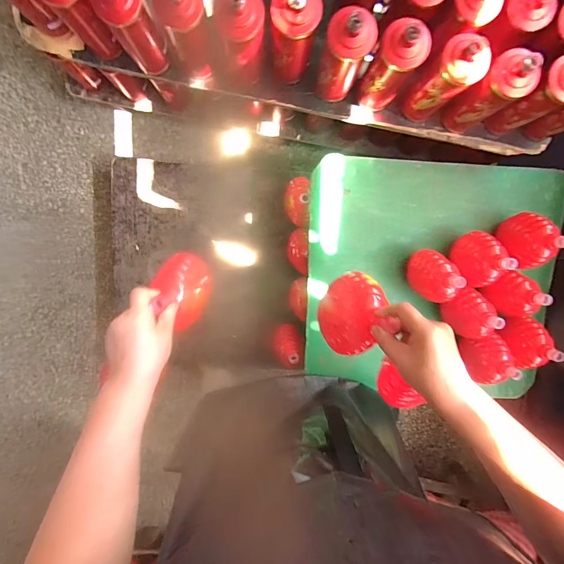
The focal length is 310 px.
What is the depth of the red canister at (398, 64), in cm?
60.2
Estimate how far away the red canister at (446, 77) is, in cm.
62.1
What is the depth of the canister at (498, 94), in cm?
62.1
